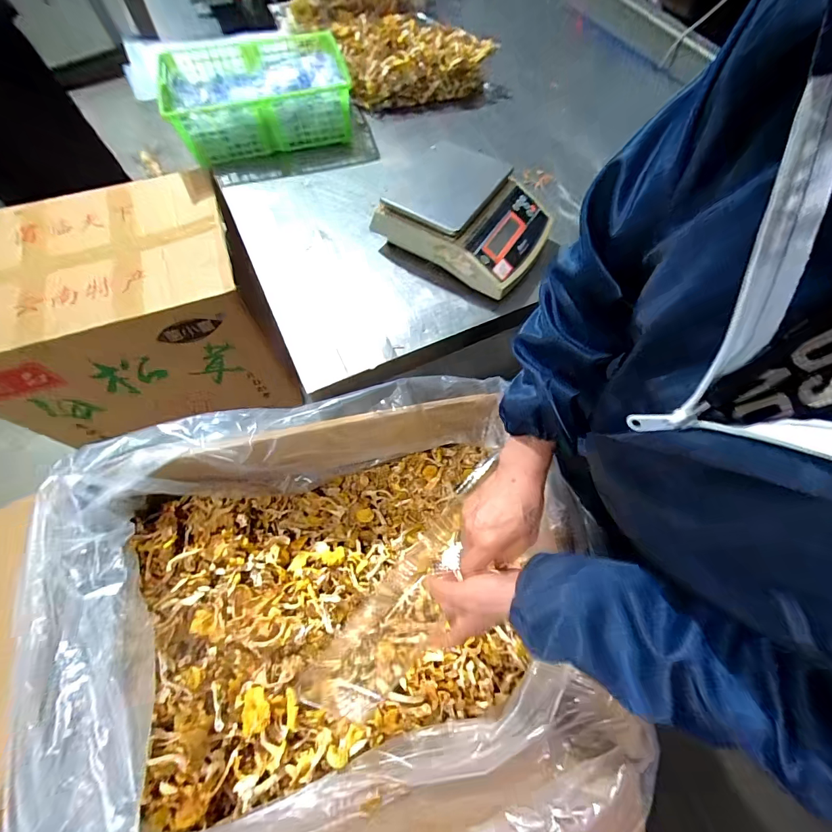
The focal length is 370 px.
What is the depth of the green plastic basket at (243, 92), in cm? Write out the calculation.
Edges: (159, 110), (350, 75)
Real size ≈ 39.2 cm
Size in the image = √((350 − 159)² + (110 − 75)²) = 194 px
Depth = focal length × real size / size in the image = 370 × 39.2 / 194 = 74.8 cm
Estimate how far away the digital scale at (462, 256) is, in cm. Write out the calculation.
Edges: (381, 199), (524, 278)
Real size ≈ 26.2 cm
Size in the image = √((524 − 381)² + (278 − 199)²) = 163 px
Depth = focal length × real size / size in the image = 370 × 26.2 / 163 = 59.5 cm
